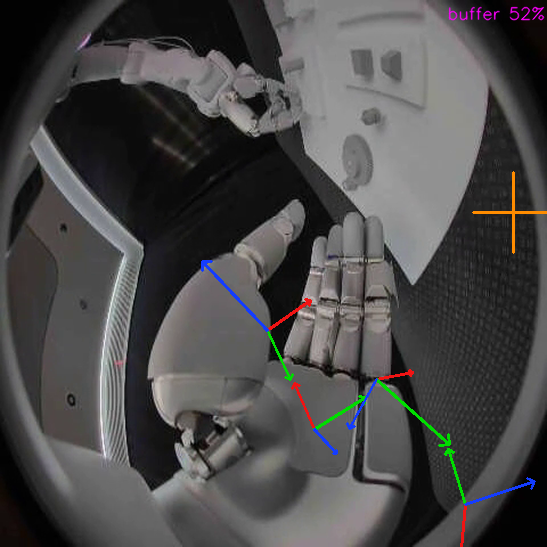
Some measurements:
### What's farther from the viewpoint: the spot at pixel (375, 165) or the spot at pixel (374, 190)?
spot at pixel (374, 190)

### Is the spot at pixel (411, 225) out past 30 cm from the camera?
no

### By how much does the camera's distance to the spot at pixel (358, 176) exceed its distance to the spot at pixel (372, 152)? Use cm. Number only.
4

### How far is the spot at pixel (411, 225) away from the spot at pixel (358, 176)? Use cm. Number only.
10

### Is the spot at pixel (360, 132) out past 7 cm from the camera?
yes

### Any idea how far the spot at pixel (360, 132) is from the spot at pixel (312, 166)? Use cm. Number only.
29

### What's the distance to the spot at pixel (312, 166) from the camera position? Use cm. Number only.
43

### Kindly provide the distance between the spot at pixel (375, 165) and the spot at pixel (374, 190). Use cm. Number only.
3

